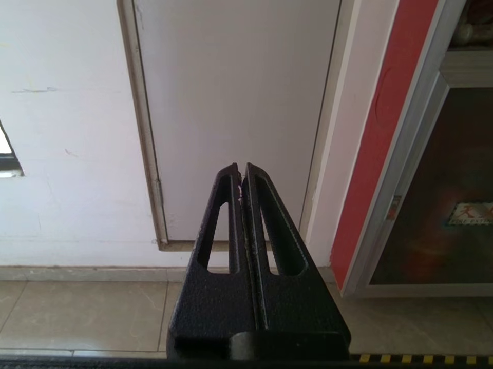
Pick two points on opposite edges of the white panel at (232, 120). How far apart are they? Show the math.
True size ≈ 51.1 cm
Endpoints: (151, 120), (318, 120)
Size in pixels = 318 − 151 = 167 px
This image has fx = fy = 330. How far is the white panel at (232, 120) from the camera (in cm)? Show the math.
Distance = focal length × true size / size in pixels = 330 × 51.1 / 167 = 101.0 cm
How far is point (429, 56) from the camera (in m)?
0.676
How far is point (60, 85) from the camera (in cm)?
93.9
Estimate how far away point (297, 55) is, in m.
0.895
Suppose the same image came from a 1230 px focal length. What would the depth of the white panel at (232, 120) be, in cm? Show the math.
Distance = focal length × true size / size in pixels = 1230 × 51.1 / 167 = 376.4 cm
